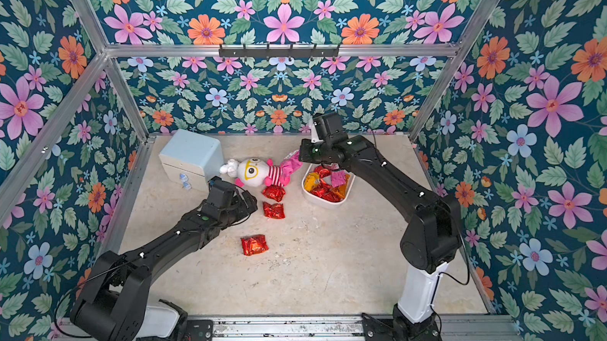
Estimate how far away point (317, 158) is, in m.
0.778
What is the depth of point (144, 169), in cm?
111.3
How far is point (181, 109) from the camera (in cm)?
115.6
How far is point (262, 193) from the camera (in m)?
1.027
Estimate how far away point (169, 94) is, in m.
1.105
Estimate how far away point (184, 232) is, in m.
0.583
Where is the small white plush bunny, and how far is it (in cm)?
(230, 168), 105.6 cm
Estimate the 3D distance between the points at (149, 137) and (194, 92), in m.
0.326
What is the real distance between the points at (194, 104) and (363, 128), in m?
0.734
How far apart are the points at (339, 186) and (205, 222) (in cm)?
53.9
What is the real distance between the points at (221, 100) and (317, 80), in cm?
38.6
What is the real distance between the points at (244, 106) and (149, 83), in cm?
37.1
